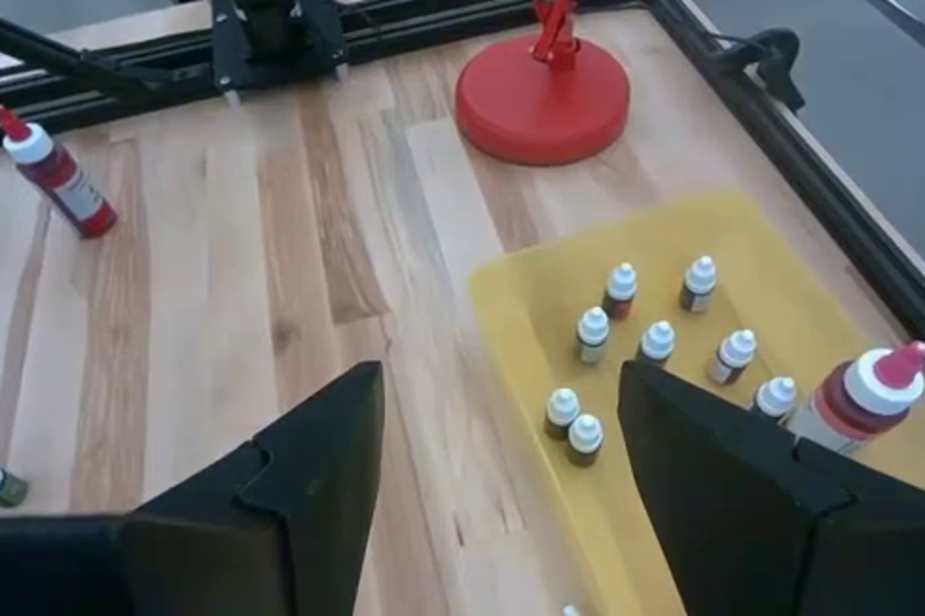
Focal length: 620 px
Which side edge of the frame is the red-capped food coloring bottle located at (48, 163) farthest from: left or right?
right
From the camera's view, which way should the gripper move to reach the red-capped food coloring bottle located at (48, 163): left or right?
left
